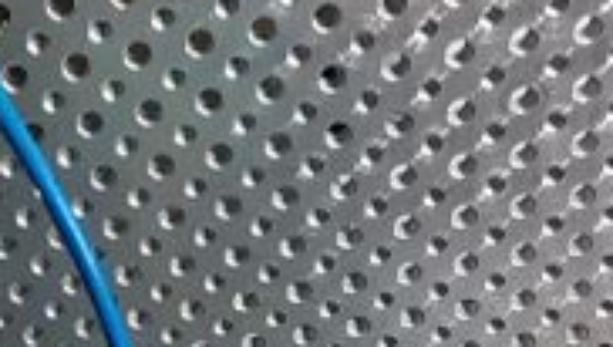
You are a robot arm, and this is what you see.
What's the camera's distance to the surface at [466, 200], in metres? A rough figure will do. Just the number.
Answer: 0.36
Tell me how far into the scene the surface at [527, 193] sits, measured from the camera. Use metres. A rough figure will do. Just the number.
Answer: 0.37
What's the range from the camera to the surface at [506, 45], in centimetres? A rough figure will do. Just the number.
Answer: 34
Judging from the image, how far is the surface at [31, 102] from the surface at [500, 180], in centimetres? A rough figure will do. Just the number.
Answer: 16
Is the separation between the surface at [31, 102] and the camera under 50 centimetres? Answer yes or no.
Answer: Yes
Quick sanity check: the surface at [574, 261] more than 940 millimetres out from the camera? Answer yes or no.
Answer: No
